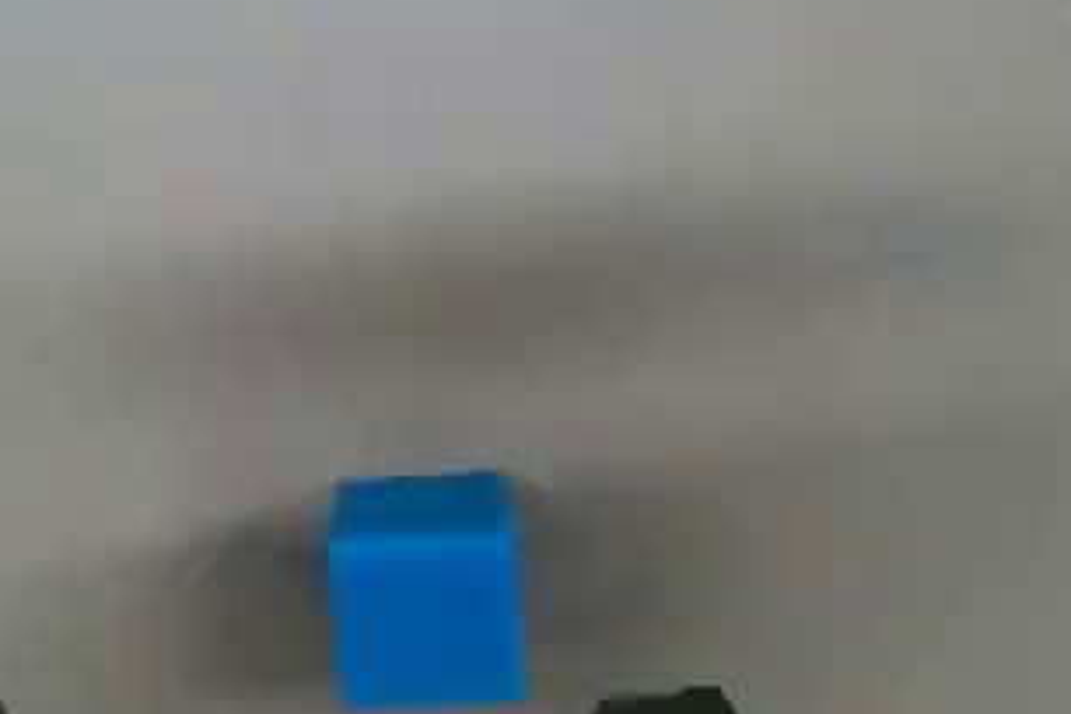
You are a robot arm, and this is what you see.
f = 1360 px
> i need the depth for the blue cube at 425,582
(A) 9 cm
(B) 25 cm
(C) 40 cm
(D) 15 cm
B
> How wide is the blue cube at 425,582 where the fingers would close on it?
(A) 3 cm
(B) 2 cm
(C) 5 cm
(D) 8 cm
A
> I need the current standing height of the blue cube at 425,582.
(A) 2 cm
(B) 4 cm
B
